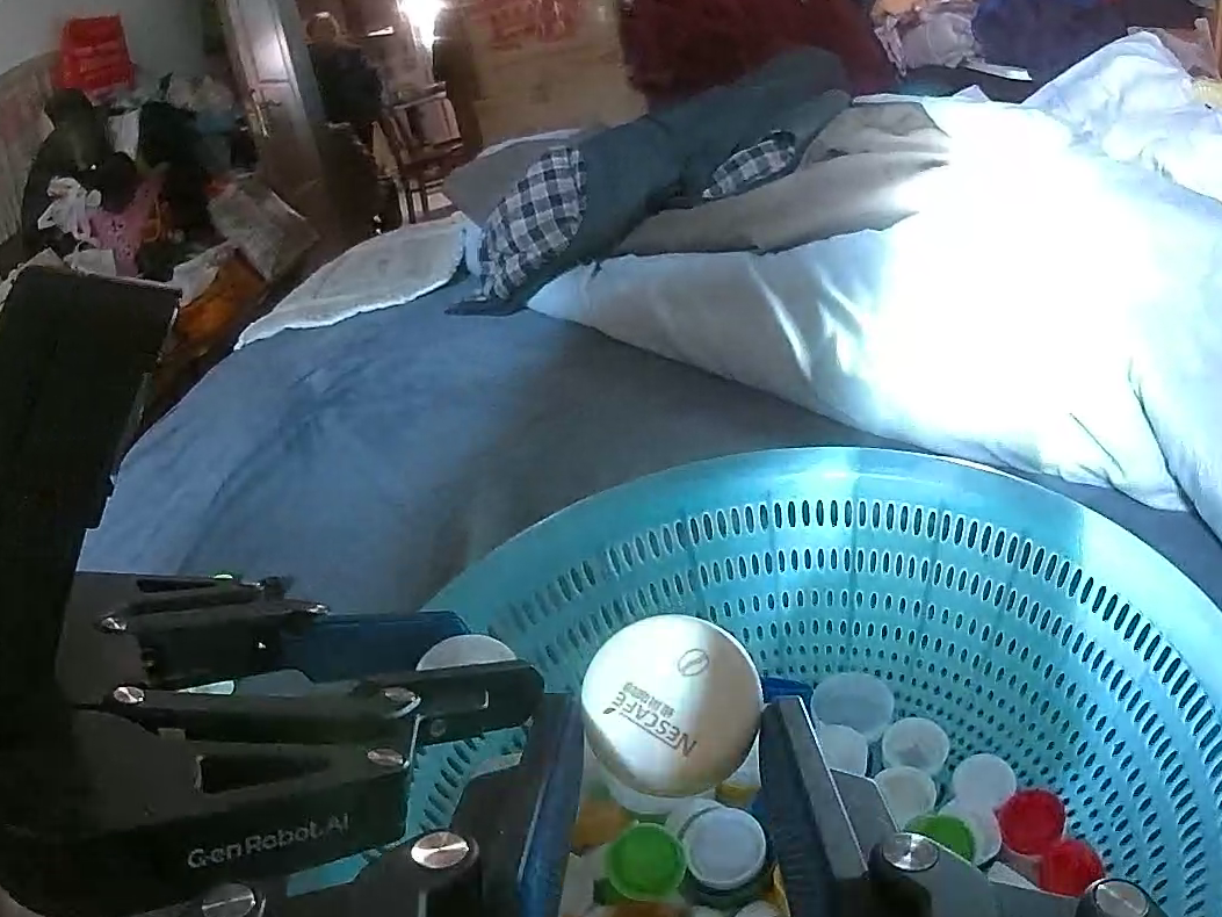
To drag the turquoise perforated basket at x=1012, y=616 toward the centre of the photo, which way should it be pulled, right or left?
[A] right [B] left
B
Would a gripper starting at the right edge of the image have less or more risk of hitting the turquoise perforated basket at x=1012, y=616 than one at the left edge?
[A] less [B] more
B
